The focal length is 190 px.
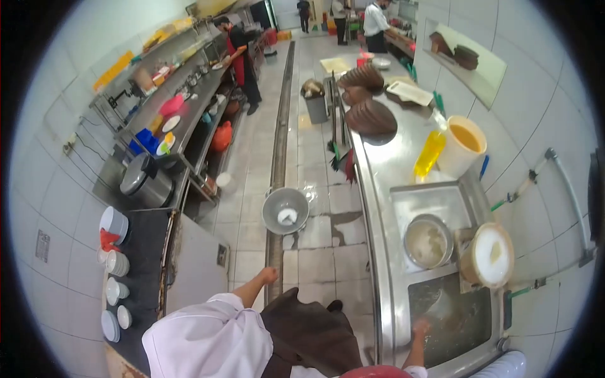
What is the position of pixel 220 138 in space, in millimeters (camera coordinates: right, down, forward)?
(-1055, -709, 2140)

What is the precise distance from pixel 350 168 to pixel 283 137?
123.8 centimetres

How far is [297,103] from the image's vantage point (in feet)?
8.963

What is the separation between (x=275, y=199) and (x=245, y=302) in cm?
144.1

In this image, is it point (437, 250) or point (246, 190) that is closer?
point (437, 250)

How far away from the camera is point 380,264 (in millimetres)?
681

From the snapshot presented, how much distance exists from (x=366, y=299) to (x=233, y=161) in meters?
2.093

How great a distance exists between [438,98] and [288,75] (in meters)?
3.225

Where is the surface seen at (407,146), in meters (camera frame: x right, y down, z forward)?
(0.558, -0.279, 0.955)

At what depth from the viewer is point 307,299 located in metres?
1.377

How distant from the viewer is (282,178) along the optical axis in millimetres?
2087

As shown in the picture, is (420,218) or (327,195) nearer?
(420,218)

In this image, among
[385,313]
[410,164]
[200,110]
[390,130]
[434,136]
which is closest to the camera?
[385,313]

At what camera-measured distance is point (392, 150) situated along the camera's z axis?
3.094ft

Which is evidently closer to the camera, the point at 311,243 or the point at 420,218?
the point at 420,218

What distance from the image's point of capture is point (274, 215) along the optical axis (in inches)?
71.43

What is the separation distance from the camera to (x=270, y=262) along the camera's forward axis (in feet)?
5.394

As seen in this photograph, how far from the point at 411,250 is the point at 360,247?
84.9 centimetres

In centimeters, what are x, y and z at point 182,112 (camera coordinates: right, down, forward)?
(-127.3, -85.9, 155.4)

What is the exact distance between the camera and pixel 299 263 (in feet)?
5.255

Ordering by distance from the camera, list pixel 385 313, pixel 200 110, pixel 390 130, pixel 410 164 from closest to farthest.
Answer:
1. pixel 385 313
2. pixel 410 164
3. pixel 390 130
4. pixel 200 110

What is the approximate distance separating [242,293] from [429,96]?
5.365ft

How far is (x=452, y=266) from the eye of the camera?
2.095 ft
